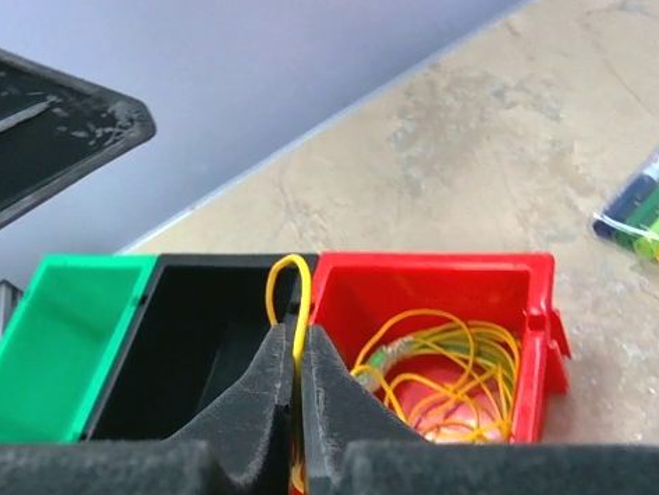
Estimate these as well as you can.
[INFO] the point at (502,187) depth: 0.400 m
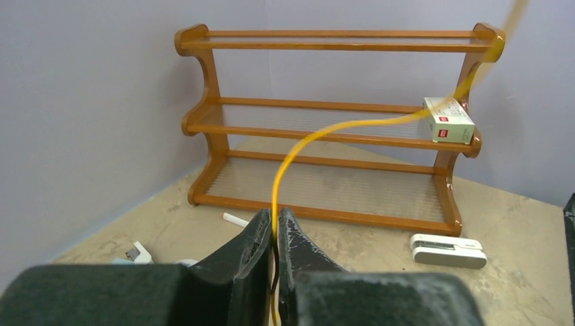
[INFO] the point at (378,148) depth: 0.719 m
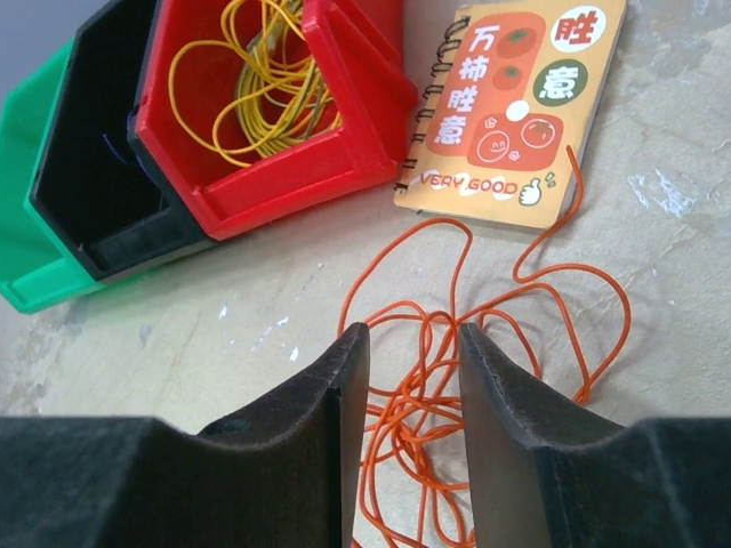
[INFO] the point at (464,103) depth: 0.220 m
